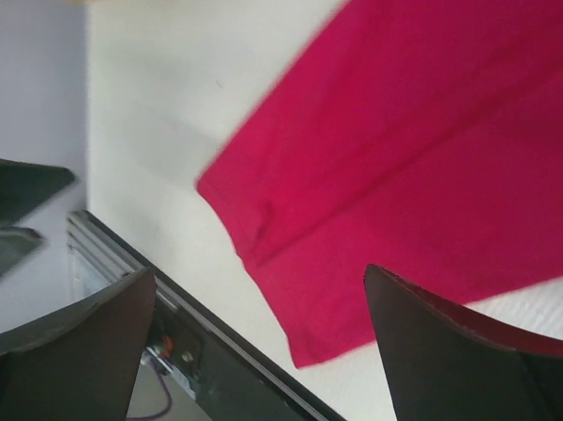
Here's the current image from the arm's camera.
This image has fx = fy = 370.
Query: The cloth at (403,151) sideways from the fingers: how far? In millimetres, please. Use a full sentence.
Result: To be in line with the cloth at (403,151), the fingertips should slide 107mm right.
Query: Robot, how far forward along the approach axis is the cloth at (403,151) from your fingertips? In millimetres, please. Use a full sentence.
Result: The approach depth from the fingertips to the cloth at (403,151) is about 140mm.
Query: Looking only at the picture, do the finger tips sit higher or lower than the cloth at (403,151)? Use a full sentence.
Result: The finger tips are lower in the picture.
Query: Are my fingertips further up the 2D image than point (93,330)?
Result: Yes.
